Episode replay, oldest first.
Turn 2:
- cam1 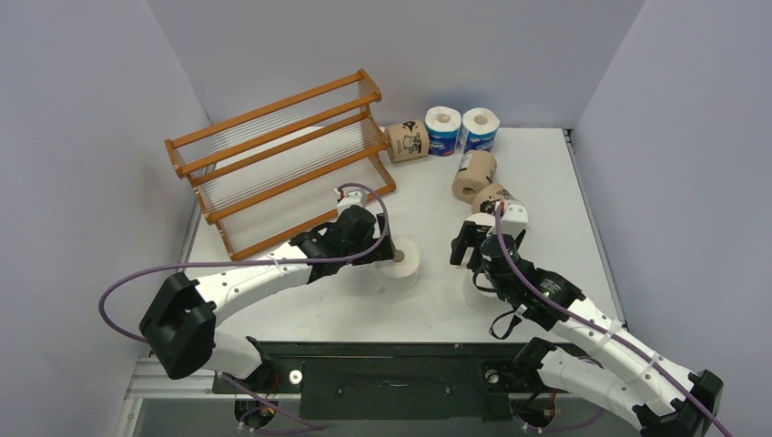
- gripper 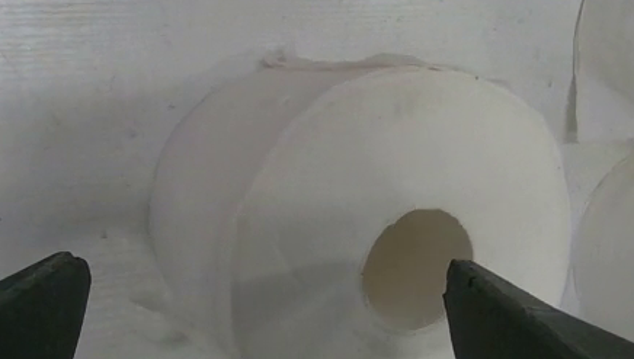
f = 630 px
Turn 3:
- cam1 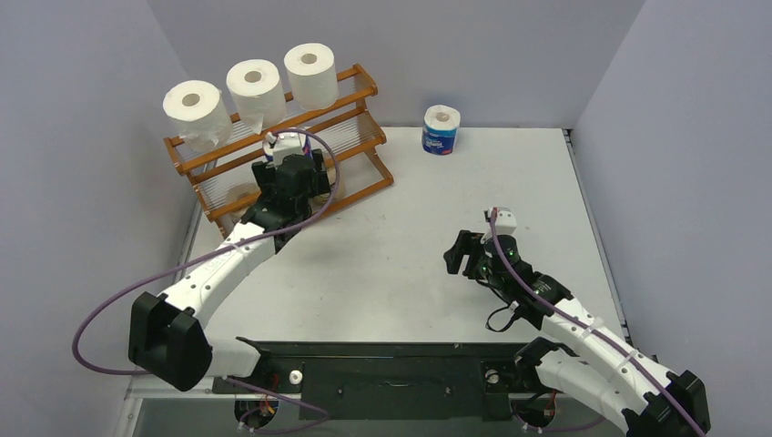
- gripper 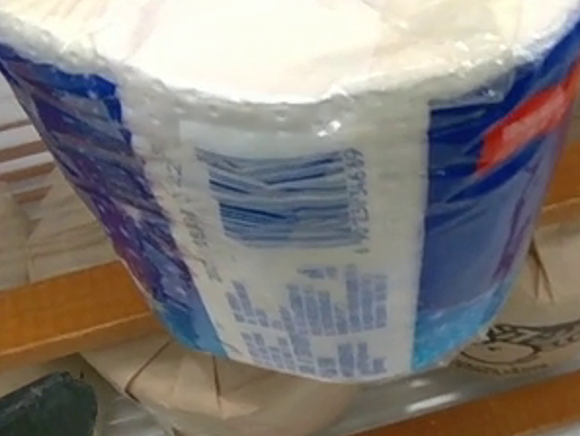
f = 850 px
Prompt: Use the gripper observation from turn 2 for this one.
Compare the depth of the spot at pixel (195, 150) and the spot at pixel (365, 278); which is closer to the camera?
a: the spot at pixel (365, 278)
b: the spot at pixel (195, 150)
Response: a

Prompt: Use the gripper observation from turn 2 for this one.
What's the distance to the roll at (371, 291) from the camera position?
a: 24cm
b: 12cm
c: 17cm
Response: c

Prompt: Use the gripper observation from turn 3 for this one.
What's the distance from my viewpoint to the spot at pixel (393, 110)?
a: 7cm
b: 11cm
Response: b

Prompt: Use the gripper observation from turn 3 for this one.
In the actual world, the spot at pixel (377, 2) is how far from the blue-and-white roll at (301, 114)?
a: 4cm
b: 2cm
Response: b

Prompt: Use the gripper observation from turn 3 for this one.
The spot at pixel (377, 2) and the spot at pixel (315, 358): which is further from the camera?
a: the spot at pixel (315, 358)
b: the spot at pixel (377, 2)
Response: a

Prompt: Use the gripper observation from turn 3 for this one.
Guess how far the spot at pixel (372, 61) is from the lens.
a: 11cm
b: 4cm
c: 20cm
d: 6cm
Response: a

